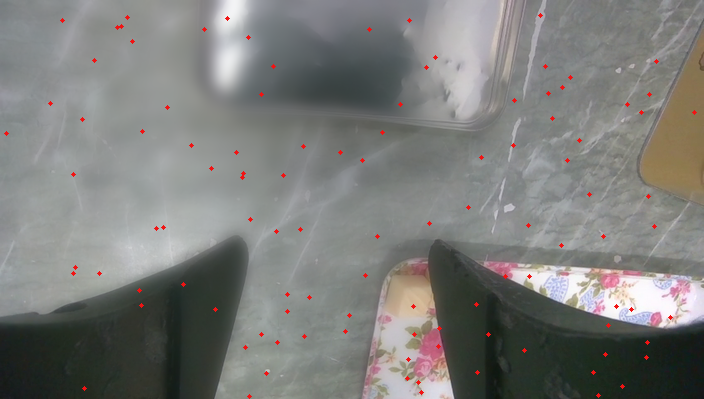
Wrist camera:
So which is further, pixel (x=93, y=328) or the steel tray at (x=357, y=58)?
the steel tray at (x=357, y=58)
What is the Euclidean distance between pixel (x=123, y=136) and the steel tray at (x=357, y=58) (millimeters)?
144 mm
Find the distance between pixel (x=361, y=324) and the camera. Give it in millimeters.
259 mm
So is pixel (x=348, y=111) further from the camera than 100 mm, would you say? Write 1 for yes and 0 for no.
1
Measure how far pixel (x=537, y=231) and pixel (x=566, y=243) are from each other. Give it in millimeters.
29 mm
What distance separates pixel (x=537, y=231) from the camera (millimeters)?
266 mm
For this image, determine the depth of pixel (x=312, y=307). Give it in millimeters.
249 mm
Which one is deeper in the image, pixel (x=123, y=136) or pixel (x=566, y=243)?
pixel (x=566, y=243)
